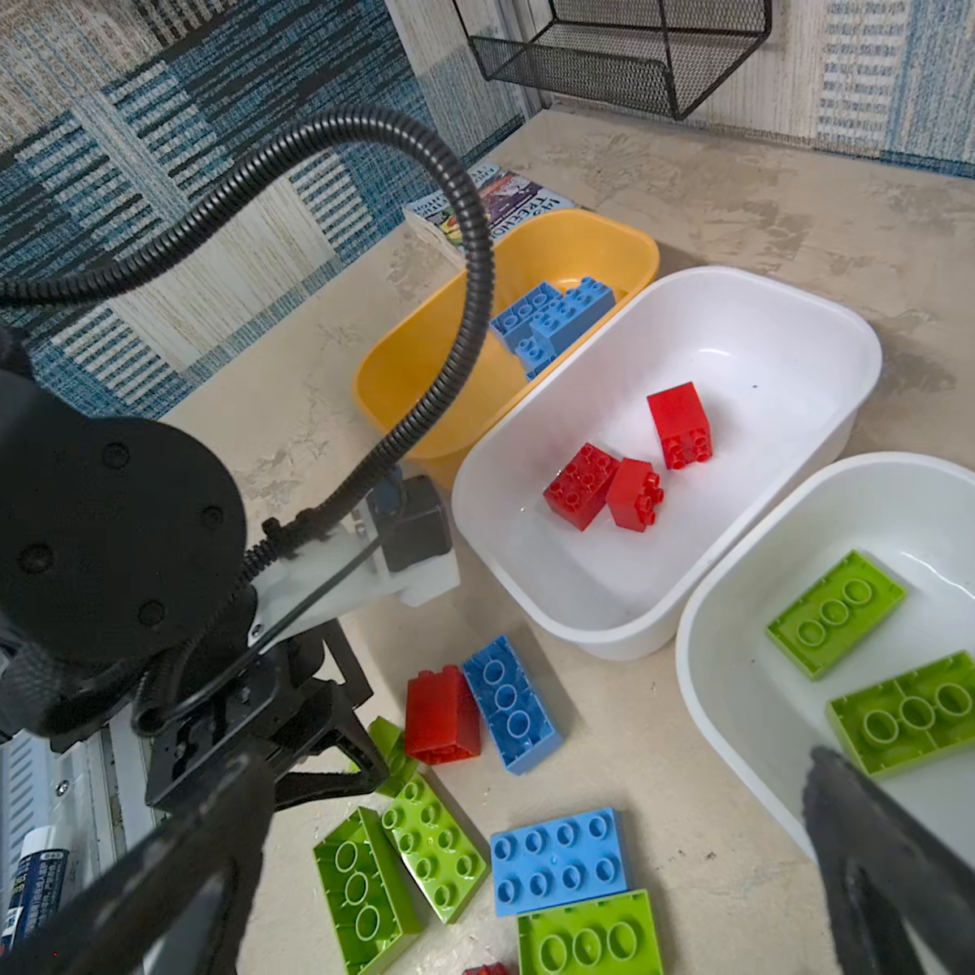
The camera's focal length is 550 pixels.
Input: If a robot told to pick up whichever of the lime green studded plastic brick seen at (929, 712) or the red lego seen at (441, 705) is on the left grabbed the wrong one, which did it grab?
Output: the lime green studded plastic brick
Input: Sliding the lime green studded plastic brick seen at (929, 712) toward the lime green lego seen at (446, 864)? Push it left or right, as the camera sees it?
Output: left
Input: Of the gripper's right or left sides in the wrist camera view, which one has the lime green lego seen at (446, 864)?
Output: left
